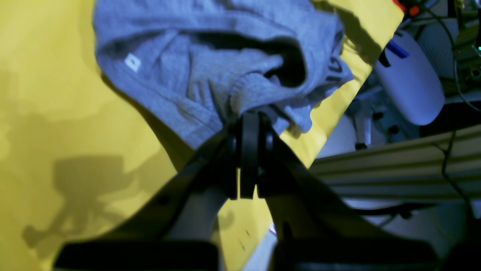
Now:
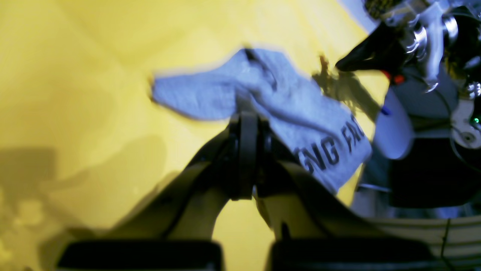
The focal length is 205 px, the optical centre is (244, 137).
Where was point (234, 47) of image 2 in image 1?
out of view
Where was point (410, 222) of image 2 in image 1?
[403, 145]
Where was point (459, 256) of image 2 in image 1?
[459, 170]
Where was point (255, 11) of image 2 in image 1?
out of view
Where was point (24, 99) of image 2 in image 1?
out of view
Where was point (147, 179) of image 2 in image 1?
[54, 49]
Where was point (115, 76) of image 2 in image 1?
out of view
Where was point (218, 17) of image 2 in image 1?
out of view
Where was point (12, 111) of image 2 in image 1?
out of view
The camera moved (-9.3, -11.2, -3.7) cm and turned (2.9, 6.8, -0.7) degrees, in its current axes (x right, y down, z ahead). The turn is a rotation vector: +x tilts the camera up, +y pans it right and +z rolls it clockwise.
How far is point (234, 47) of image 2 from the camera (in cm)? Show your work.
In image 1: out of view, so can't triangulate
Depth ≈ 30.8 cm
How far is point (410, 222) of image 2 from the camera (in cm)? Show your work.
In image 1: (403, 145)
Lens distortion: small
Without the rotation = (403, 145) rotated by (-2.9, -6.8, 0.7) degrees = (367, 156)
Disparity in y = 156 - 222 = -66 px
Pixels from centre = 156 - 137 = 19 px
Depth = (focal length × move down - pixels from centre × move ahead) / disparity = (205 × (-11.2) - 19 × (-3.7)) / (-66) = (-2296 - (-70.3)) / (-66) = -2225.7 / (-66) = 33.7 cm
